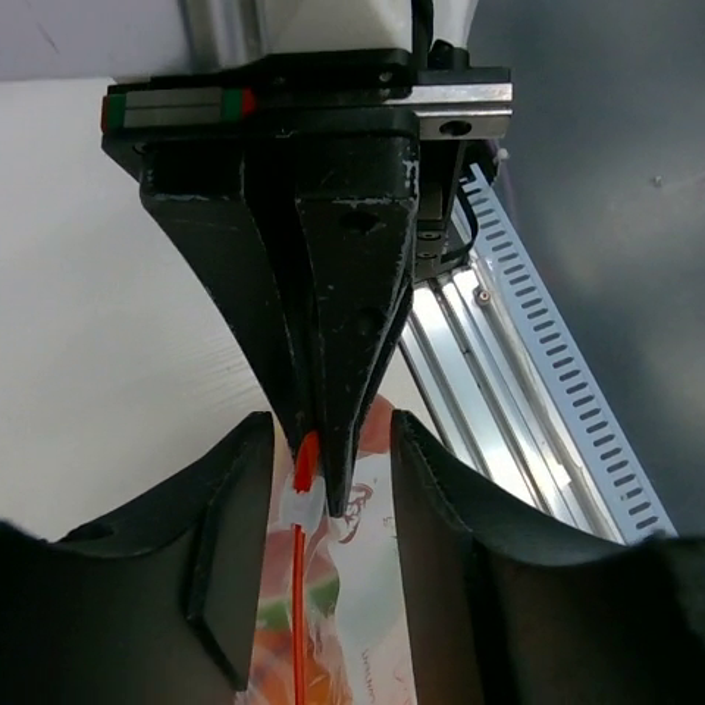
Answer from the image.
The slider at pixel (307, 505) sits 29 millimeters from the gripper's fingertips.
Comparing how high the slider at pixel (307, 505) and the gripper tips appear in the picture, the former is lower.
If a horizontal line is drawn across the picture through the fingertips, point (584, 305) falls above it.
